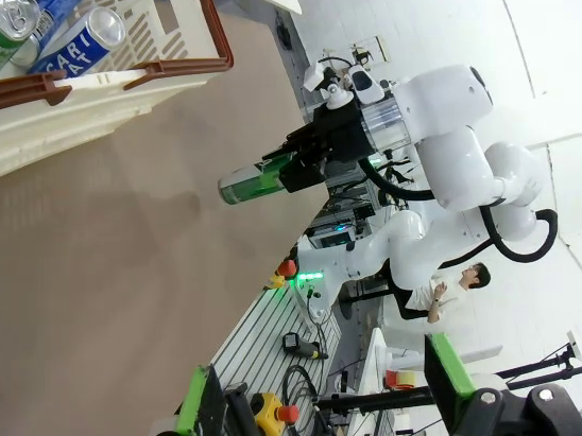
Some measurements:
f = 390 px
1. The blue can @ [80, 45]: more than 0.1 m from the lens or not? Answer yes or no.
yes
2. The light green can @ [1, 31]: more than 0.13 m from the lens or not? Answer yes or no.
yes
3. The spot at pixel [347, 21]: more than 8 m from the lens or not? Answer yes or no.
no
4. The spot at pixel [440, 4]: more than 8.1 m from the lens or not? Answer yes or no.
no
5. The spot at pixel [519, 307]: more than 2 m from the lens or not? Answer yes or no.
yes
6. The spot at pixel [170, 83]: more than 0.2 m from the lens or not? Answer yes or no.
yes
